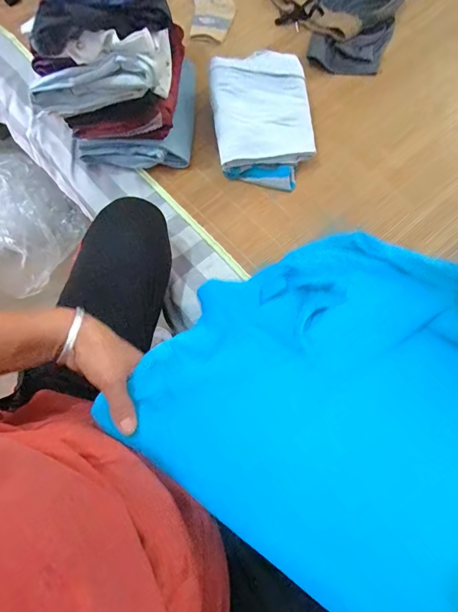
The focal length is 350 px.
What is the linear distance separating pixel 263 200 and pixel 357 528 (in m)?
0.516

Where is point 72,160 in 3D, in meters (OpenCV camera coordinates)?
(-0.299, -0.277, 0.666)

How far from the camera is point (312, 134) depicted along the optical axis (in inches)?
24.86

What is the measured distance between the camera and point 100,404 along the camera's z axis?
0.391 meters

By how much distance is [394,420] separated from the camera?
483mm

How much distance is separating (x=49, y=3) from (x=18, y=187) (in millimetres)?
581

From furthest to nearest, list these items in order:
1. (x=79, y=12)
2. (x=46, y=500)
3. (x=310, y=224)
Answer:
(x=310, y=224) > (x=79, y=12) > (x=46, y=500)

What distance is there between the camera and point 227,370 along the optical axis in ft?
1.522

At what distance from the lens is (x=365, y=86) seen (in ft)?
2.350

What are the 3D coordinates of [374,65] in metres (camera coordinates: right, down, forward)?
(0.306, -0.504, 0.732)

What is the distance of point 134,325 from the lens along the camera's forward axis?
1.819 ft

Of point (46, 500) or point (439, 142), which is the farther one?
point (439, 142)

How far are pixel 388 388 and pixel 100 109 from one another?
24.67 inches

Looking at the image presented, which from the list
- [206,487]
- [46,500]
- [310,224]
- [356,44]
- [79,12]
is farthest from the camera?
[356,44]

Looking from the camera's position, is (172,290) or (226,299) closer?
(226,299)

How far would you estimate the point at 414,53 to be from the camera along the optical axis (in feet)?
2.439

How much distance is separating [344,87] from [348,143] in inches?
5.63

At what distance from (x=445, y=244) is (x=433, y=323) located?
6.16 inches

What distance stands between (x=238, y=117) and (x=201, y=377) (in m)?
0.475

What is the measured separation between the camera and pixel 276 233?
0.627 metres

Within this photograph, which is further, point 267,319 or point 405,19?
point 405,19

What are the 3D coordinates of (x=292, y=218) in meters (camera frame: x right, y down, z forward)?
(0.114, -0.158, 0.632)

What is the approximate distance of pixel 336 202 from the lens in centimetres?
63.2
